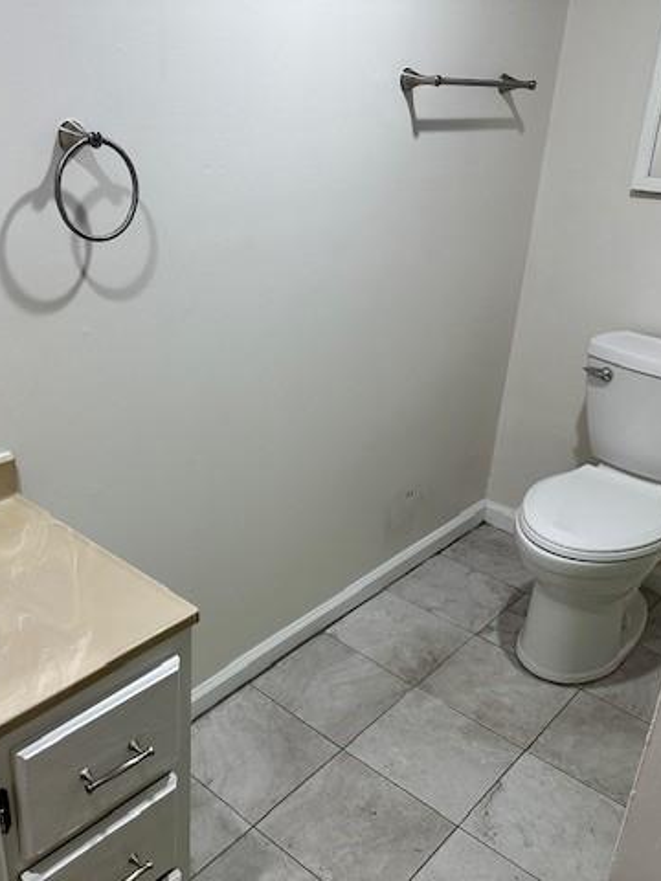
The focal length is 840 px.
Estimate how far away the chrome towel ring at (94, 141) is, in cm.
134.9
